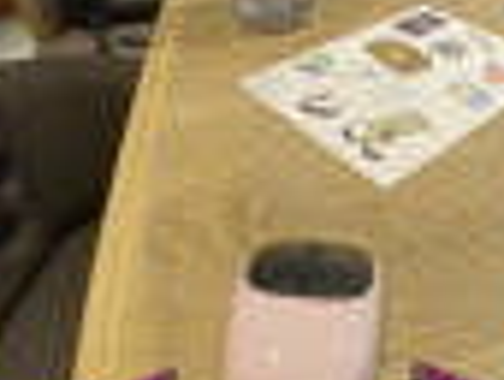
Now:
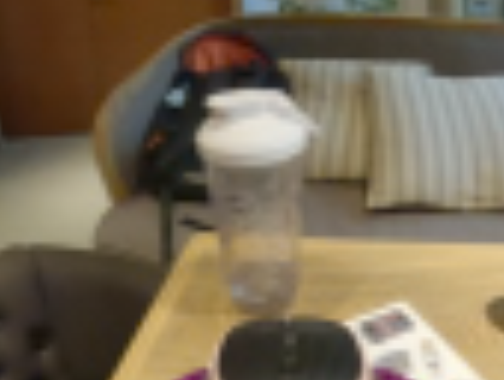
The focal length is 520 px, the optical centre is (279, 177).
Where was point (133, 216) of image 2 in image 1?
[68, 45]
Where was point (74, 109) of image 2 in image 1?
out of view
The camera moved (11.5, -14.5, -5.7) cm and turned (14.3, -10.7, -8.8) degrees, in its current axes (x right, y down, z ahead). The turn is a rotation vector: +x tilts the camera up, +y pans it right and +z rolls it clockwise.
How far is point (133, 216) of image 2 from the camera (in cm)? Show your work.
Match in image 1: (68, 45)
Lens distortion: too large to triangulate
Estimated depth: about 119.6 cm
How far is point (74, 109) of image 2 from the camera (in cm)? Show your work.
Match in image 1: out of view, so can't triangulate
Estimated depth: about 327.0 cm
